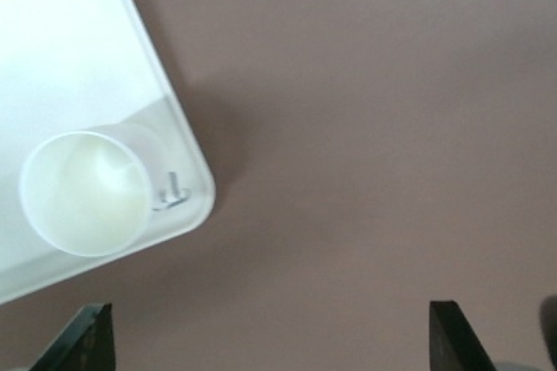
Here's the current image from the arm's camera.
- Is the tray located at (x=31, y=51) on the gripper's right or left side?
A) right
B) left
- B
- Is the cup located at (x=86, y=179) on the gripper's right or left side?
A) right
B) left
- B
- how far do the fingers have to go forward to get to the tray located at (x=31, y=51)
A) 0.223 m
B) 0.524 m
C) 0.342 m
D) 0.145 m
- A
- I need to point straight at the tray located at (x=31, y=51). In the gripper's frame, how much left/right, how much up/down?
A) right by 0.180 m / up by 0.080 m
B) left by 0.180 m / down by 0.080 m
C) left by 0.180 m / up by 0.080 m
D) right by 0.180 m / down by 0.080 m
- C
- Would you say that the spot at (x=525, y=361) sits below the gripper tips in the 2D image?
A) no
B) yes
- B
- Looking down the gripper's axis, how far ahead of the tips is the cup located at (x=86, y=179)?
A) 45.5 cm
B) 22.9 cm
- B
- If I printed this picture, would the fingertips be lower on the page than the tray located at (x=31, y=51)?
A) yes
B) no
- A
